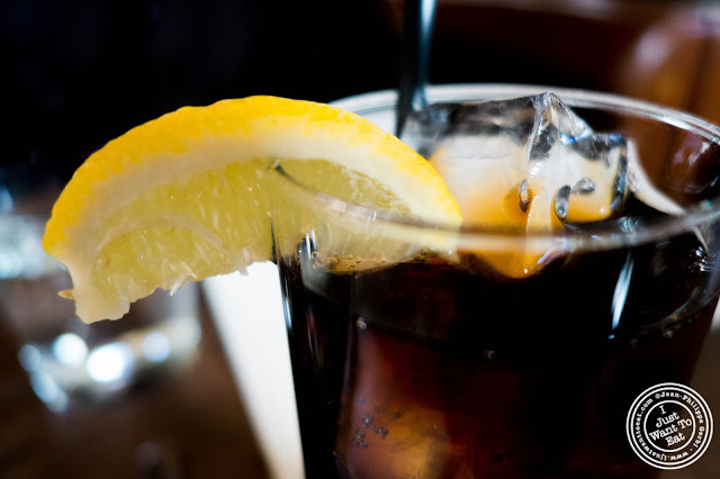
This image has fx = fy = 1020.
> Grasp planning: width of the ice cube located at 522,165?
Roughly 3.7 centimetres.
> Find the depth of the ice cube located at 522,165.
Roughly 16.2 centimetres.
